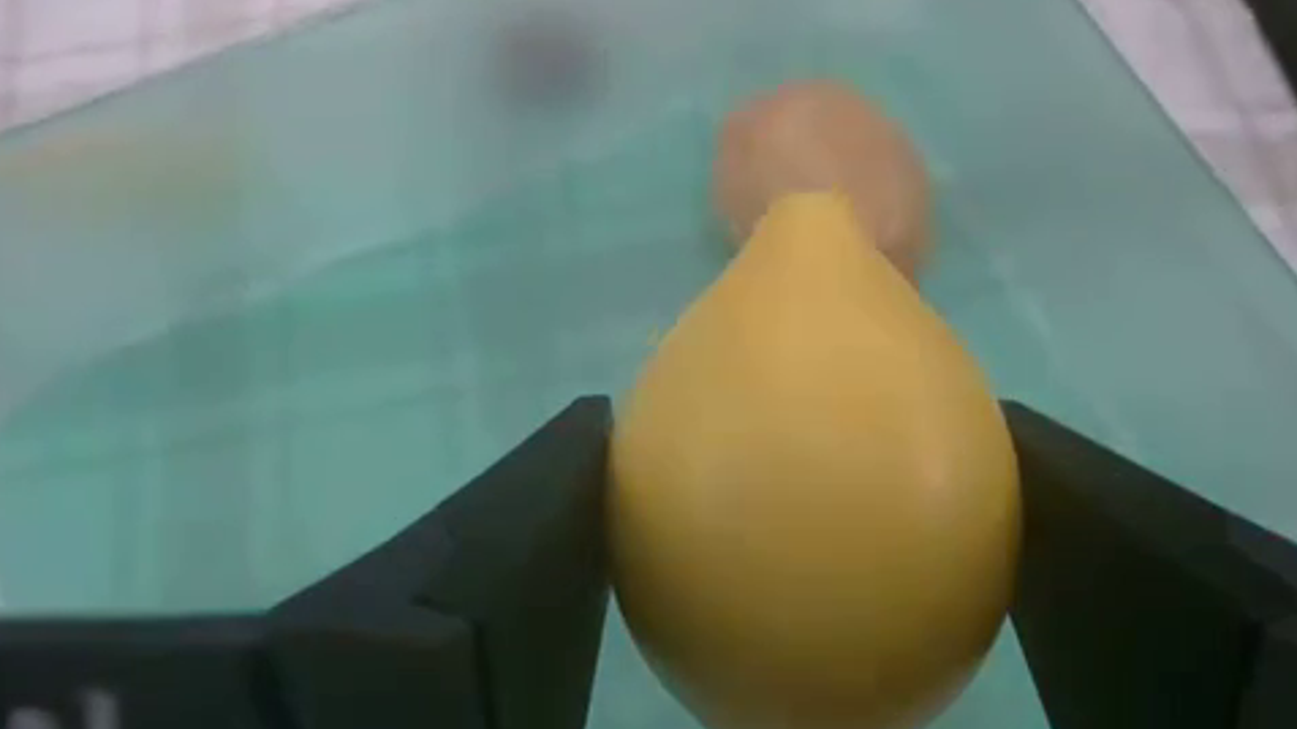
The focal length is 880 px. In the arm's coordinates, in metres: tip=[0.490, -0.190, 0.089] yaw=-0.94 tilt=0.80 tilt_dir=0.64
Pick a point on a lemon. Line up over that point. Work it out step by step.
Lemon: pixel (811, 463)
Spot straight below the gripper: (784, 452)
Error right in the image: about 0.000 m
Error up in the image: about -0.009 m
Image right, in the arm's axes = (cos(yaw), sin(yaw)) = (cos(-0.94), sin(-0.94)) = (0.590, -0.808)
Image up, in the arm's axes = (-sin(yaw), cos(yaw)) = (0.808, 0.590)
Move = error right * image right + error up * image up = 0.000 * (0.590, -0.808) + (-0.009) * (0.808, 0.590) = (-0.007, -0.005) m
New position = tip + move = (0.490, -0.190) + (-0.007, -0.005) = (0.483, -0.195) m
Distance to move = sqrt((-0.007)^2 + (-0.005)^2) = 0.009 m
Lined up before the move (within 0.02 m)? 0.009 < 0.02, so yes
